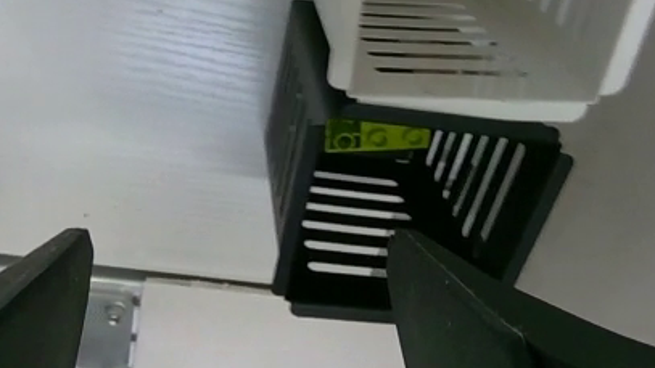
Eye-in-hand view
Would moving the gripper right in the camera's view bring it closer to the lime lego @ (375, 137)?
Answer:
yes
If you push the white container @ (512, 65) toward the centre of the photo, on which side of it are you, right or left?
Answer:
right
